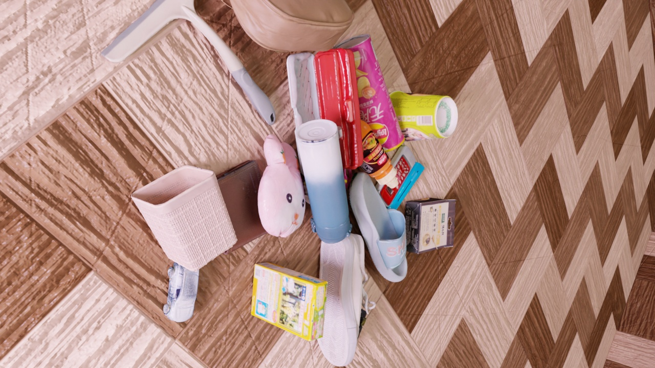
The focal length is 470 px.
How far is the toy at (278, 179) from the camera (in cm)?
73.4
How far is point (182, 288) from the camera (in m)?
0.651
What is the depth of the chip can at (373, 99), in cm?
86.5
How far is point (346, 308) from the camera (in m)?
0.828
